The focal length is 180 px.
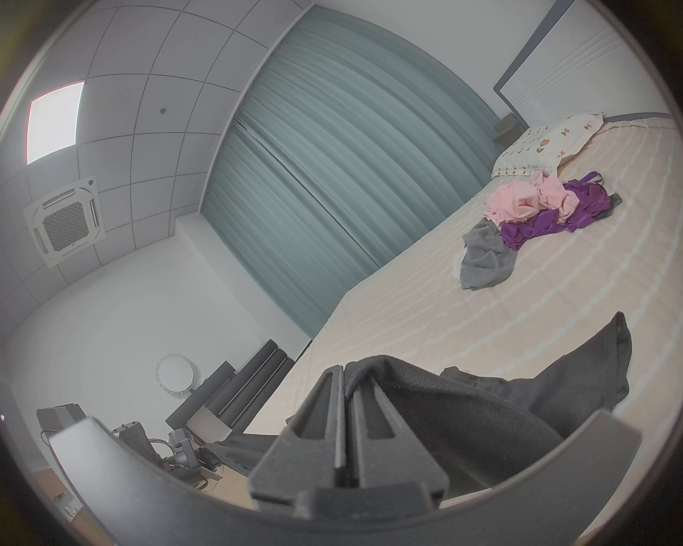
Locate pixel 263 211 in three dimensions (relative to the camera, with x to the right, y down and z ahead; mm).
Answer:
(-942, -756, 2082)

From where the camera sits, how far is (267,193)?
76.88 inches

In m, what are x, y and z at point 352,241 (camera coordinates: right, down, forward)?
(0.117, -0.316, 1.831)

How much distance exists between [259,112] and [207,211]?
5.839ft

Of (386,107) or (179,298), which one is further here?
(179,298)

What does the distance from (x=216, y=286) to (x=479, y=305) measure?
9.658 feet

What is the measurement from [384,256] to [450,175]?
0.933 m

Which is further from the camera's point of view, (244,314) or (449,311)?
(244,314)

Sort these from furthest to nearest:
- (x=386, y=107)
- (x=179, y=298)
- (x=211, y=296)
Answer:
(x=211, y=296) > (x=179, y=298) > (x=386, y=107)

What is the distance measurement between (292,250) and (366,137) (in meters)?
1.452

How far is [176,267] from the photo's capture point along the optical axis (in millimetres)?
2237

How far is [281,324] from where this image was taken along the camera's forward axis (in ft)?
8.483

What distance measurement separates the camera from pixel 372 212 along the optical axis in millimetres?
1629

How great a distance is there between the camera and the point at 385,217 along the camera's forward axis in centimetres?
160.9

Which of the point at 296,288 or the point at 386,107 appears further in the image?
the point at 296,288

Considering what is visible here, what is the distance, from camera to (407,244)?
162.9cm

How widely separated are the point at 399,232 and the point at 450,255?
99.5 centimetres

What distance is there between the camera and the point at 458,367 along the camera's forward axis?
0.282 metres

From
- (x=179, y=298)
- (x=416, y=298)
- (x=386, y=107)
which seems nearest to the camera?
(x=416, y=298)

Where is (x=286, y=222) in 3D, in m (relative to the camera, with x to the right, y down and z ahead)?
(-0.616, -0.581, 2.025)

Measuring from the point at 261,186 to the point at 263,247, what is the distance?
0.779 metres

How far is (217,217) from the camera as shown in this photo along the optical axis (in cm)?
246.5

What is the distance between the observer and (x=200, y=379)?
1.755 meters
